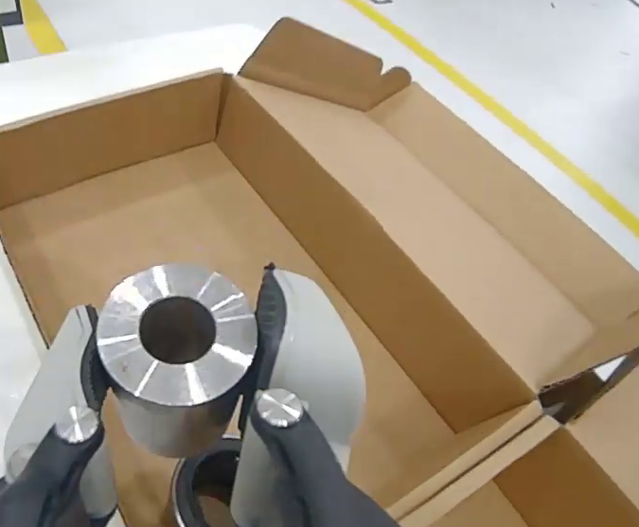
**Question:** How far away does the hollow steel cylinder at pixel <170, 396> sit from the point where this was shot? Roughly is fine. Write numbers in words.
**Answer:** Ten centimetres

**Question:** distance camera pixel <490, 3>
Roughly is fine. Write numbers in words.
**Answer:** Two hundred sixty-one centimetres

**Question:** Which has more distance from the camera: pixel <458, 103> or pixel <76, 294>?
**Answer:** Pixel <458, 103>

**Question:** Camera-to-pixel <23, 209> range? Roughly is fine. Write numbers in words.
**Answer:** Thirty-one centimetres

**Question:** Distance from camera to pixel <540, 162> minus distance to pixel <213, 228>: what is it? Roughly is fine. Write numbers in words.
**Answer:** One hundred forty-three centimetres

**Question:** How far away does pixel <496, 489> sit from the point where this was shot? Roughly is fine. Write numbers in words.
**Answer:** Twenty-nine centimetres

